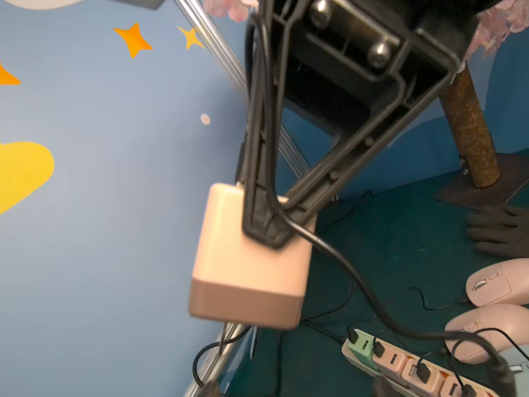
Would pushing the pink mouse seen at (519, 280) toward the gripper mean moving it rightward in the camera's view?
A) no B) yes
A
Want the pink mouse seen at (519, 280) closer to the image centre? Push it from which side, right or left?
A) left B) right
B
